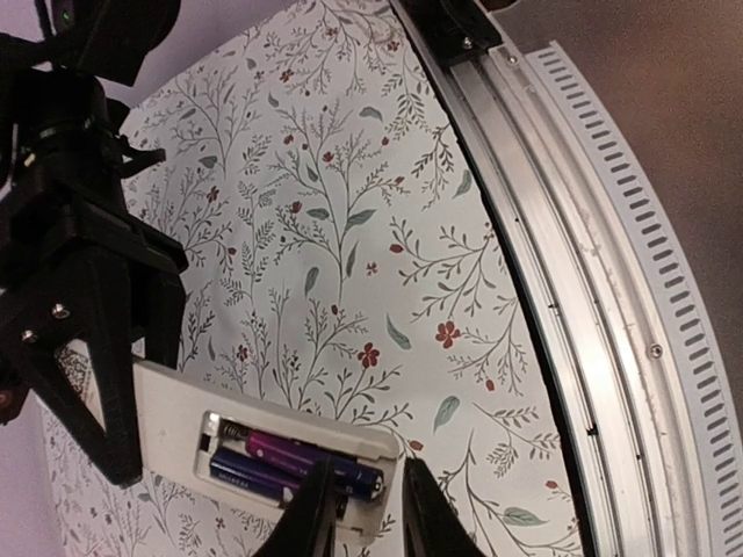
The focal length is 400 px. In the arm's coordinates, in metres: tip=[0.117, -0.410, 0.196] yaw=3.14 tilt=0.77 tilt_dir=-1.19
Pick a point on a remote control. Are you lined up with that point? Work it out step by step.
Remote control: pixel (174, 418)
Going straight down, the gripper lands at: (384, 468)
Gap right in the picture ~ -0.066 m
Gap up in the picture ~ 0.010 m
Picture right, in the arm's axes = (cos(yaw), sin(yaw)) = (cos(3.14), sin(3.14)) = (-1.000, 0.002)
Picture up, in the arm's axes = (-sin(yaw), cos(yaw)) = (-0.002, -1.000)
Move = gap right * picture right + gap up * picture up = -0.066 * (-1.000, 0.002) + 0.010 * (-0.002, -1.000) = (0.066, -0.010) m
Target = tip + move = (0.117, -0.410) + (0.066, -0.010) = (0.183, -0.420) m
Distance to move = sqrt(0.066**2 + (-0.010)**2) = 0.067 m
Lined up (within 0.02 m)? 0.067 >= 0.02, so no
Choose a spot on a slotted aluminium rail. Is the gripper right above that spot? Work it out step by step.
Slotted aluminium rail: pixel (604, 290)
Going straight down, the gripper lands at: (384, 468)
Gap right in the picture ~ 0.110 m
Gap up in the picture ~ 0.081 m
Picture right, in the arm's axes = (cos(yaw), sin(yaw)) = (cos(3.14), sin(3.14)) = (-1.000, 0.002)
Picture up, in the arm's axes = (-sin(yaw), cos(yaw)) = (-0.002, -1.000)
Move = gap right * picture right + gap up * picture up = 0.110 * (-1.000, 0.002) + 0.081 * (-0.002, -1.000) = (-0.110, -0.081) m
Target = tip + move = (0.117, -0.410) + (-0.110, -0.081) = (0.007, -0.491) m
Distance to move = sqrt((-0.110)**2 + (-0.081)**2) = 0.137 m
Lined up (within 0.02 m)? 0.137 >= 0.02, so no
